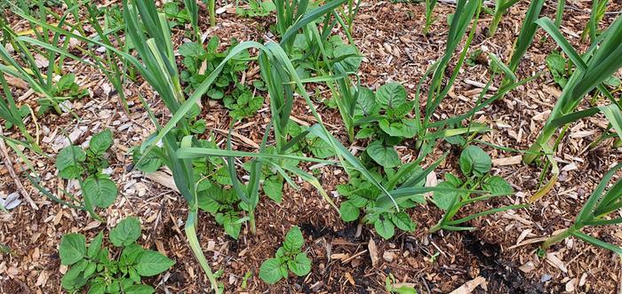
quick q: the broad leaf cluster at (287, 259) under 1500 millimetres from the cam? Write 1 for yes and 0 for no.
1

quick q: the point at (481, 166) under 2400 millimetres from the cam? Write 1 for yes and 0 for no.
1

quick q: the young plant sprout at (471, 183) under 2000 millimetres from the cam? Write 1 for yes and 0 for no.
1

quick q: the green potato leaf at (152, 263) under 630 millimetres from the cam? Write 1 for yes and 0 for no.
0

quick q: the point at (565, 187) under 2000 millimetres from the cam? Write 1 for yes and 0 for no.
1

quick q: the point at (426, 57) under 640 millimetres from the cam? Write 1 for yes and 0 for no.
0

